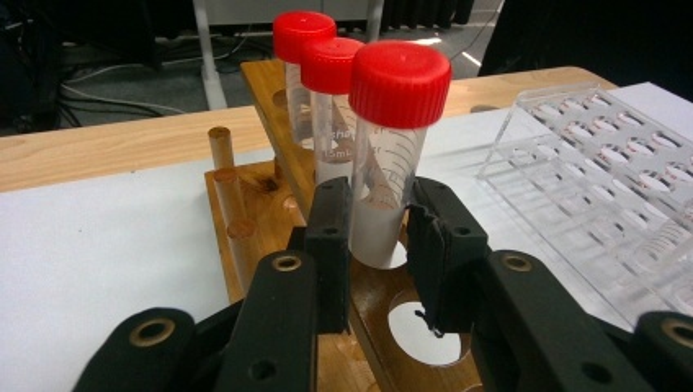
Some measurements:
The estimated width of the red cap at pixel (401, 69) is two centimetres.
